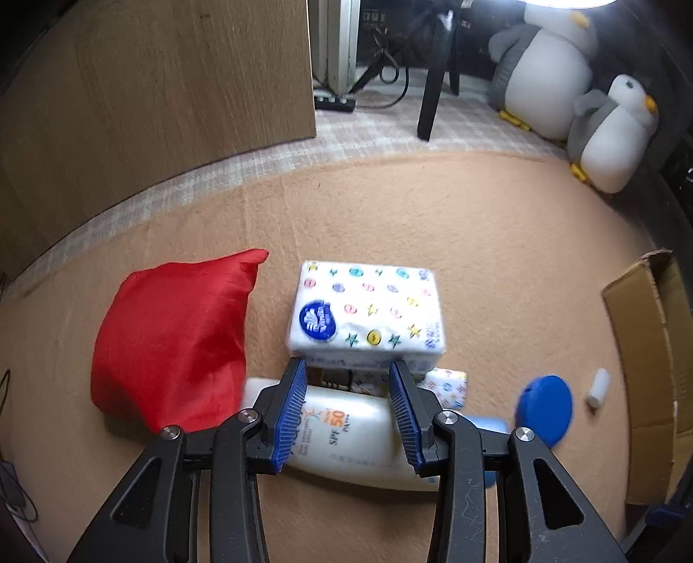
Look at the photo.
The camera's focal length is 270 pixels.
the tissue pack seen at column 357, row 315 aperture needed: 75 millimetres
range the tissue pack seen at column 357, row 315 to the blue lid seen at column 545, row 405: 154 millimetres
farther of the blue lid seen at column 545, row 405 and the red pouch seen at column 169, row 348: the blue lid
